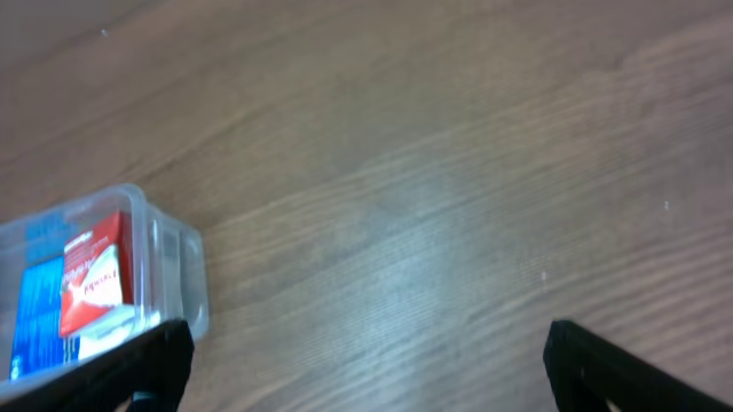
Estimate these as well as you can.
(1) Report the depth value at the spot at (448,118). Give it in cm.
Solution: Around 37 cm.
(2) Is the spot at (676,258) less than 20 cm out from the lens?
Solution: No.
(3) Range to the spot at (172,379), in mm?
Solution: Around 87 mm.
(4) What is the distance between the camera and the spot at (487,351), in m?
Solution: Around 0.29 m.
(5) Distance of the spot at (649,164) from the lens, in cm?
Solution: Around 31 cm.
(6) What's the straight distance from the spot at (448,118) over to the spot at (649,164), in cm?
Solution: Around 18 cm.
